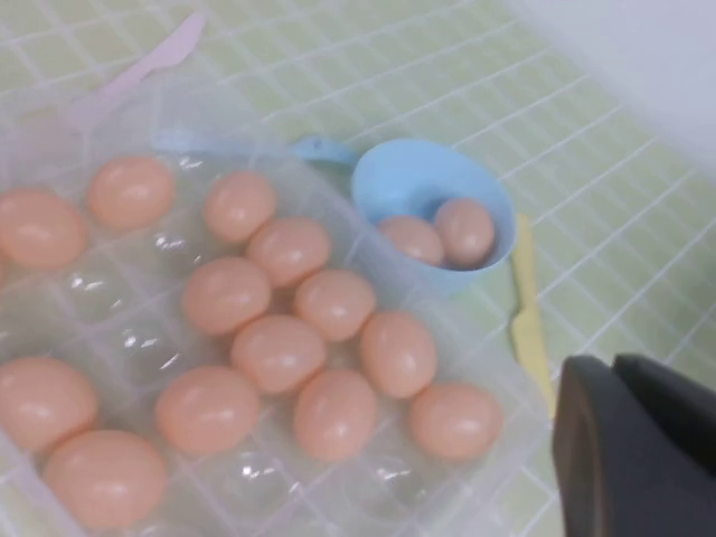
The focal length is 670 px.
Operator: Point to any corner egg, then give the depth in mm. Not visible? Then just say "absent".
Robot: (452,420), 380 millimeters
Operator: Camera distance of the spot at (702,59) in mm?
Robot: Approximately 630 millimeters.
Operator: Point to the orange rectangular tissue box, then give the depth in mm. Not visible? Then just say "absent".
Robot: absent
